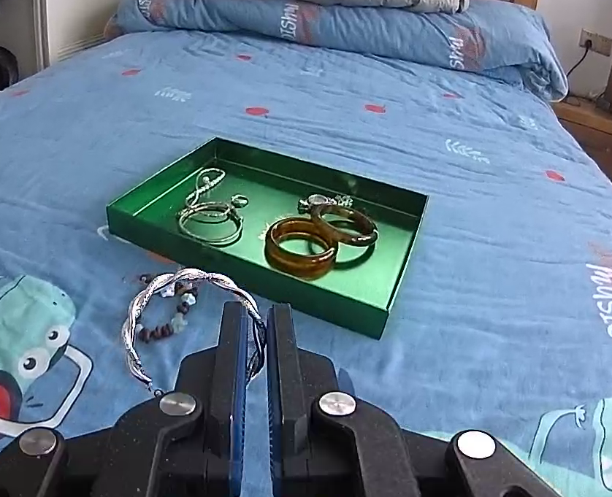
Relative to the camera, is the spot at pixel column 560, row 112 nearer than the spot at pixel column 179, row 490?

nope

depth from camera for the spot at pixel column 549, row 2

around 4.9 feet

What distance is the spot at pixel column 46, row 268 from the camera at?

around 1.3 feet

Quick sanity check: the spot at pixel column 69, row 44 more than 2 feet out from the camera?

yep

